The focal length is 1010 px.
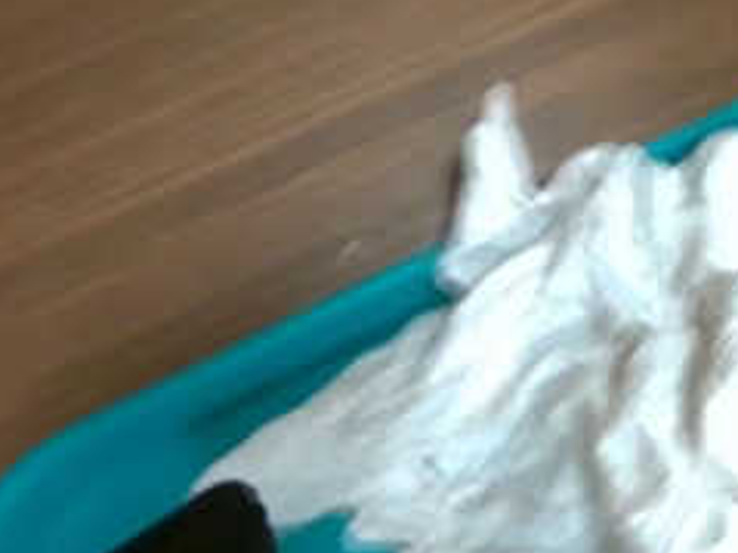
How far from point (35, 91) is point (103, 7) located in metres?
0.029

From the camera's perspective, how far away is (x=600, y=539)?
247mm

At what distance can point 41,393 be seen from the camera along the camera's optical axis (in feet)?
0.942

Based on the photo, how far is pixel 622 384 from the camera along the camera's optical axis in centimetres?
24.8

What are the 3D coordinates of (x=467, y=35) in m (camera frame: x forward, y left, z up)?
(0.296, -0.029, 0.072)

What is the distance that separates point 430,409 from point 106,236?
10.0 centimetres

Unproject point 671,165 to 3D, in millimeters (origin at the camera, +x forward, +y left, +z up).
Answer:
(275, -86, 31)

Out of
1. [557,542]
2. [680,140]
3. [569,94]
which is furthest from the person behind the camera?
[569,94]

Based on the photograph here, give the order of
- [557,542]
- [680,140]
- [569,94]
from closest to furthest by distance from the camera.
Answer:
[557,542] → [680,140] → [569,94]

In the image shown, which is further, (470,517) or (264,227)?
(264,227)

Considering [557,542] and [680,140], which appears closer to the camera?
[557,542]

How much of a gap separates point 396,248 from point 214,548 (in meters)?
0.202

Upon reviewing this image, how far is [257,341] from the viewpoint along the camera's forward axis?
0.270 metres

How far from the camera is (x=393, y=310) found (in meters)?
0.277

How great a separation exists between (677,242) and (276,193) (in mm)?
112

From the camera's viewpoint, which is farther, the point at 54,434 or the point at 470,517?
the point at 54,434

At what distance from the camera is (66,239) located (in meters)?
0.292

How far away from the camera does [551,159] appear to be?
0.953ft

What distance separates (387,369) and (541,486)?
50 millimetres

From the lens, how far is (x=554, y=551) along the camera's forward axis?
24.6cm

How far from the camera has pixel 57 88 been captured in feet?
0.975

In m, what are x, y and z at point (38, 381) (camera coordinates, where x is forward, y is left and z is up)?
(0.288, 0.081, -0.026)
